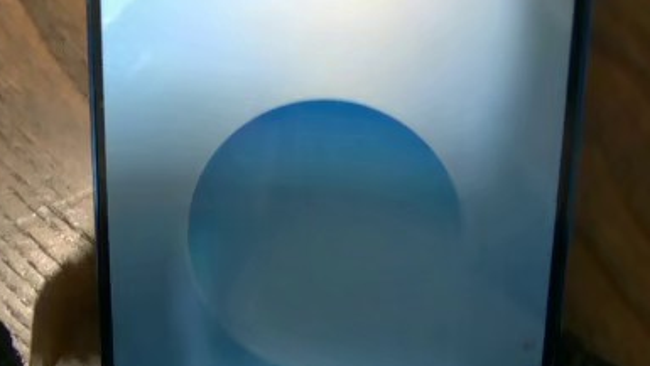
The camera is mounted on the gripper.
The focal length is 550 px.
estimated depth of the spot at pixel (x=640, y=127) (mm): 94
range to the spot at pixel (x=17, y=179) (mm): 94
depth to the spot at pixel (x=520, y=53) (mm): 89
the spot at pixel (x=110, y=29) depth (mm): 87
